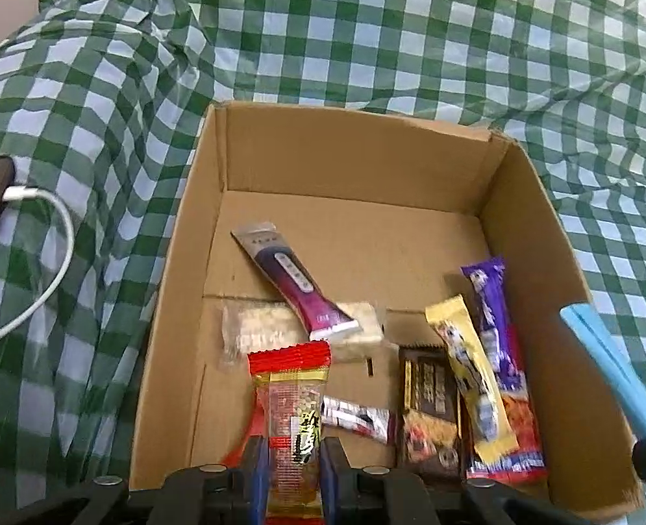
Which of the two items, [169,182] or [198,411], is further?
[169,182]

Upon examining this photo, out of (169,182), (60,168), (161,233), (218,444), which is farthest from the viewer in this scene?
(169,182)

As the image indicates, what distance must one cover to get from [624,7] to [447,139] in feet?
1.482

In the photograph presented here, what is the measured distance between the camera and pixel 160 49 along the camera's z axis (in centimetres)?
50.8

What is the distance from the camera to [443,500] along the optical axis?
8.9 centimetres

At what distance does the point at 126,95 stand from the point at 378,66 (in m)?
0.321

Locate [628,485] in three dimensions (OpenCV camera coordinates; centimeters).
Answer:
(17.6, 11.7, 21.0)

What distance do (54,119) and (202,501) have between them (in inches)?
14.39

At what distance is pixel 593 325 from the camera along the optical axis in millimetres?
170

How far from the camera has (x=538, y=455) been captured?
30.0 centimetres

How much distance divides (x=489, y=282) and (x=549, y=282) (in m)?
0.050

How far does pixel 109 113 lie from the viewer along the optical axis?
400mm

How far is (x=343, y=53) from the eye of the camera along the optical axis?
1.927ft

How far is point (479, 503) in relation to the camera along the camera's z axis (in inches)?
3.14

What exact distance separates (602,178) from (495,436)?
0.477 metres

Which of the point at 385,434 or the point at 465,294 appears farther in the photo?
the point at 465,294

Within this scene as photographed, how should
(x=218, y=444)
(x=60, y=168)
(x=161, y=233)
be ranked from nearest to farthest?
(x=218, y=444)
(x=60, y=168)
(x=161, y=233)

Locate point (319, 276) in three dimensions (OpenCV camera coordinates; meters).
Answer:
(-0.003, 0.012, 0.402)

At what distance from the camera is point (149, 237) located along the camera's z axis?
447 mm

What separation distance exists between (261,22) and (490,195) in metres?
0.357

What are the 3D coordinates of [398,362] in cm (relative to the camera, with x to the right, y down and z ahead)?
(5.7, 7.4, 35.6)

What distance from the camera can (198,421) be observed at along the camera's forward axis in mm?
302

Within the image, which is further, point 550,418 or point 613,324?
point 613,324
